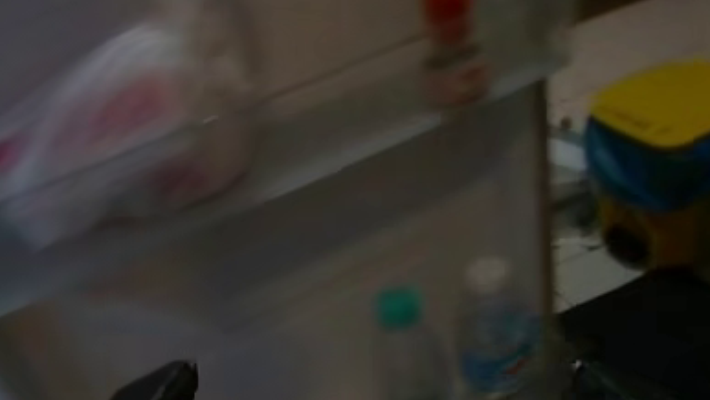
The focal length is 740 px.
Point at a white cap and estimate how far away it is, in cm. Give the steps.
Pixel: (490, 276)
Opposite edges: (465, 276), (510, 276)
Size in the image = 510 - 465 = 45 px
Physical size: about 2.8 cm
Distance = focal length * physical size / size in the image = 740 * 2.8 / 45 = 46.0 cm
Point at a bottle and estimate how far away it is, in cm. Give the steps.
Pixel: (411, 360)
Opposite edges: (383, 383), (448, 372)
Size in the image = sqrt((448 - 383)^2 + (383 - 372)^2) = 66 px
Physical size: about 4.3 cm
Distance = focal length * physical size / size in the image = 740 * 4.3 / 66 = 48.2 cm
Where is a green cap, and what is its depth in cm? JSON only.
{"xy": [400, 305], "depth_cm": 41.7}
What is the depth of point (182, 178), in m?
0.316
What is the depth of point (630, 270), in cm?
93.6
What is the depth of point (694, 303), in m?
0.889
